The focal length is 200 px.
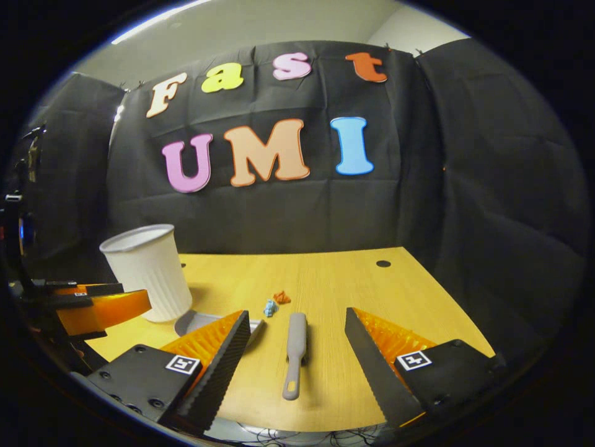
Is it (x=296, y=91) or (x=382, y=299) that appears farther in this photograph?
(x=296, y=91)

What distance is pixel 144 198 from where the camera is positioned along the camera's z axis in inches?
33.09

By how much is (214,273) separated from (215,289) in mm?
125

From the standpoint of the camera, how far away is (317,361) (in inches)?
10.66

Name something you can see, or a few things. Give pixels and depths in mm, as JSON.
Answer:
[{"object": "desk", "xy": [332, 279], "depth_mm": 552}, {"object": "small grey broom", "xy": [294, 350], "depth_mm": 251}, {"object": "bin", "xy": [146, 272], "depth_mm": 310}, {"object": "dustpan", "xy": [194, 321], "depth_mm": 371}]

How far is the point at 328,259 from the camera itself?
69.4 centimetres

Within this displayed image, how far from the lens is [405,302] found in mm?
397

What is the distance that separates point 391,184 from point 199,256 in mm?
896

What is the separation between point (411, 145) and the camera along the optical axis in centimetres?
72.0

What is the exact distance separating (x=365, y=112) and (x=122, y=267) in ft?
3.270

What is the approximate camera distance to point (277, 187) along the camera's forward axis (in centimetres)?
79.9

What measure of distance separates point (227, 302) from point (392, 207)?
0.715 m

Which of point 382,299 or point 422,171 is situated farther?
point 422,171

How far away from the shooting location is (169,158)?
2.636 feet

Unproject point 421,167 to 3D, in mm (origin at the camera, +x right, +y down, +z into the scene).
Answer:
(530, -287, 732)

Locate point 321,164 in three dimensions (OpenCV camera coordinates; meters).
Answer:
(0.097, -0.266, 0.771)

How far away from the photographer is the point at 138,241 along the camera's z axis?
1.327 ft

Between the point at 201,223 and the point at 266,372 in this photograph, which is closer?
the point at 266,372
